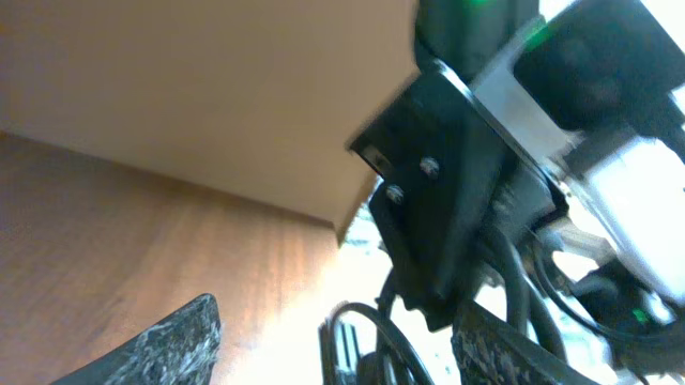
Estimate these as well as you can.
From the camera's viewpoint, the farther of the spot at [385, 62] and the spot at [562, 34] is the spot at [385, 62].
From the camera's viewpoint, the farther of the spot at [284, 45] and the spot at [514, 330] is the spot at [284, 45].
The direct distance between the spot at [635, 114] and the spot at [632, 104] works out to 0.5 cm.
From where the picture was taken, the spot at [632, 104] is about 12.5 cm away.
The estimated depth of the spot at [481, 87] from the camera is 14.7 cm.
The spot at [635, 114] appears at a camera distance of 12.6 cm.
